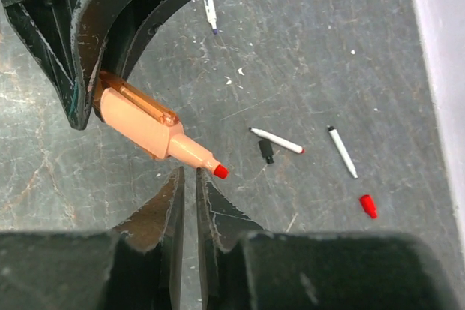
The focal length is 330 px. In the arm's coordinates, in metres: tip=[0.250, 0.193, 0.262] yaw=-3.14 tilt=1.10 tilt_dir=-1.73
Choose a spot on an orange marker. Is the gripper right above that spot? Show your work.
Orange marker: pixel (161, 138)
Going straight down, the gripper lands at: (189, 174)
Error right in the image: about -0.013 m
Error up in the image: about 0.017 m
Image right, in the arm's axes = (cos(yaw), sin(yaw)) = (cos(-3.14), sin(-3.14)) = (-1.000, -0.002)
Image up, in the arm's axes = (-sin(yaw), cos(yaw)) = (0.002, -1.000)
Move = error right * image right + error up * image up = -0.013 * (-1.000, -0.002) + 0.017 * (0.002, -1.000) = (0.013, -0.017) m
New position = tip + move = (0.250, 0.193) + (0.013, -0.017) = (0.263, 0.176) m
Length of the move = sqrt(0.013^2 + (-0.017)^2) = 0.021 m
Lined up (within 0.02 m)? 0.021 >= 0.02, so no
